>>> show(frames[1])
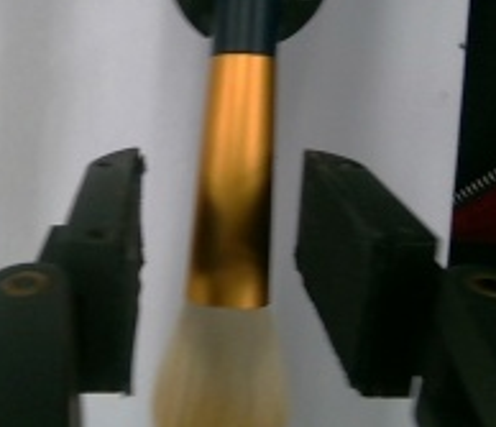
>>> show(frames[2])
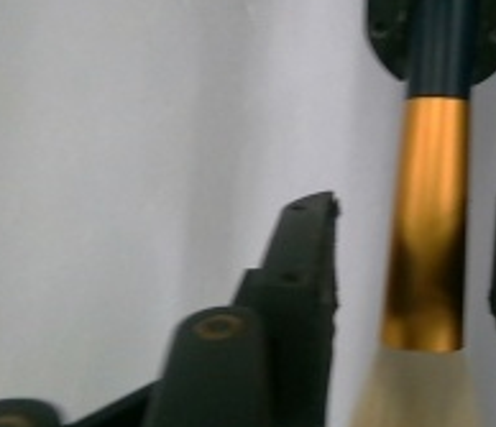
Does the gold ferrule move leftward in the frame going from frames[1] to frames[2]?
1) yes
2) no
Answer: 2
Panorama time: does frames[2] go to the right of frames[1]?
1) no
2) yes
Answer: 1
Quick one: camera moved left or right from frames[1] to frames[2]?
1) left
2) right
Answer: 1
